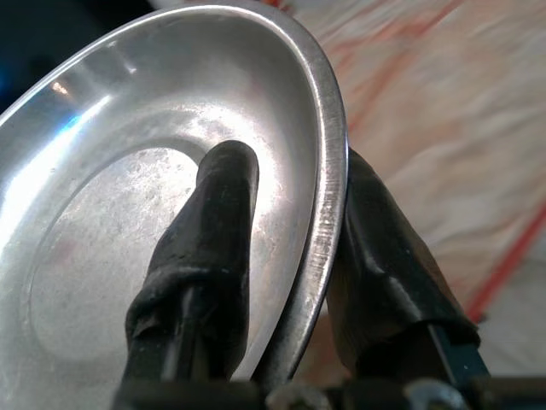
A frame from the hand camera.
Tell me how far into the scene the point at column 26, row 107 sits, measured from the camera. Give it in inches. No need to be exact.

About 7 inches.

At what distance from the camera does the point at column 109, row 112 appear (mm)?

Around 180 millimetres.

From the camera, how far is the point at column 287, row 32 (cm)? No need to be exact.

Somewhere near 11 centimetres.

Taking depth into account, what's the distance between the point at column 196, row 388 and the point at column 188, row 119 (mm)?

About 123 millimetres, straight-line.

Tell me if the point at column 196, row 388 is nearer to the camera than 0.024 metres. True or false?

False.

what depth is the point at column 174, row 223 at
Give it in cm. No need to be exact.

Roughly 7 centimetres.

